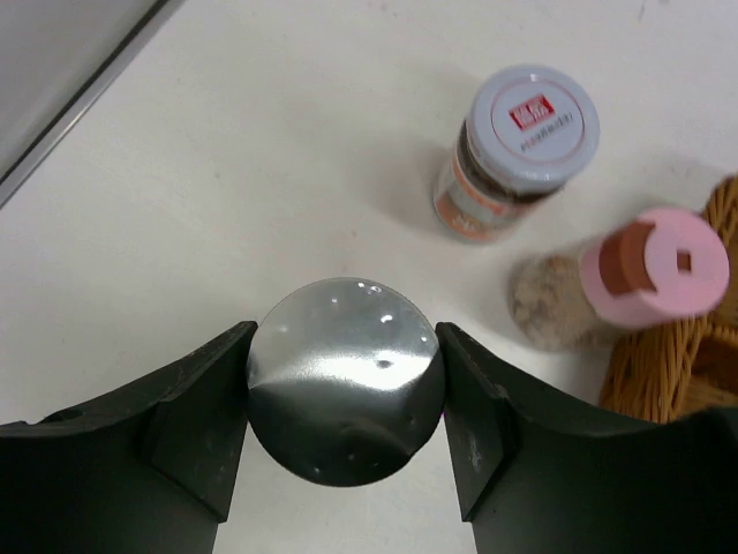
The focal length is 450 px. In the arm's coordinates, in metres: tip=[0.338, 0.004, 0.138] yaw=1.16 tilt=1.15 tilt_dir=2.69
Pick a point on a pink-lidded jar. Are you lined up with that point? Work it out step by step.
Pink-lidded jar: pixel (657, 271)
Spot straight below the gripper: (346, 333)
Gap right in the picture ~ 0.128 m
Gap up in the picture ~ 0.029 m
Picture right, in the arm's axes = (cos(yaw), sin(yaw)) = (cos(1.16), sin(1.16)) = (0.399, 0.917)
Picture up, in the arm's axes = (-sin(yaw), cos(yaw)) = (-0.917, 0.399)
Move = gap right * picture right + gap up * picture up = 0.128 * (0.399, 0.917) + 0.029 * (-0.917, 0.399) = (0.024, 0.129) m
Goal = tip + move = (0.338, 0.004) + (0.024, 0.129) = (0.362, 0.133) m
Length of the move = sqrt(0.024**2 + 0.129**2) = 0.131 m
Lined up (within 0.02 m)? 0.131 >= 0.02, so no
